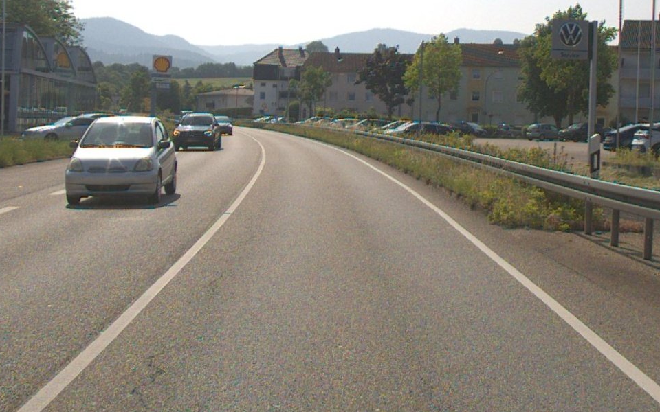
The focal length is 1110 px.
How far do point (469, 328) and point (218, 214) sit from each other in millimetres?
10250

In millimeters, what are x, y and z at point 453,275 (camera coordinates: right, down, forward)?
(1238, 665, 11166)

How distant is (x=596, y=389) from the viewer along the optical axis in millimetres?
6387

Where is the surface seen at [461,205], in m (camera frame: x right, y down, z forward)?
(2.40, 0.00, 20.18)

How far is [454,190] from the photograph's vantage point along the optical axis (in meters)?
22.0

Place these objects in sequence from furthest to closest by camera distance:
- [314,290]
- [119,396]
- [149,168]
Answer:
[149,168], [314,290], [119,396]

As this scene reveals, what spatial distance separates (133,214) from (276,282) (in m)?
8.05

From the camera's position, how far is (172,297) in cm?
971

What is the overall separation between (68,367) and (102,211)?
496 inches

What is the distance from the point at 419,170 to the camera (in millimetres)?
28398

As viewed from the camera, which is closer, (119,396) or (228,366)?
(119,396)

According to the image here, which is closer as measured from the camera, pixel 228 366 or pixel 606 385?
pixel 606 385

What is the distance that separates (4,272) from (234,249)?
287cm

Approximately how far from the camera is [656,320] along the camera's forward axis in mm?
8771

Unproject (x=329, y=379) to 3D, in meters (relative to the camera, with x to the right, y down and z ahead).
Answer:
(0.00, 0.96, 6.57)

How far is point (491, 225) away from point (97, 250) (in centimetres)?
610

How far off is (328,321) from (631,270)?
4586 millimetres

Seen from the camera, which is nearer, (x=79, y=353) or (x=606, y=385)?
(x=606, y=385)

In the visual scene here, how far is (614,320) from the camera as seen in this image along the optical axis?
867cm

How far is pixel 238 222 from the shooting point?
55.5ft

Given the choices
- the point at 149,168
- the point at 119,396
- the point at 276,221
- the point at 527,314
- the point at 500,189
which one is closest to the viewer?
the point at 119,396

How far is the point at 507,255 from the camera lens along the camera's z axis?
1286 centimetres

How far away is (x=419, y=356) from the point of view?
7.38 meters
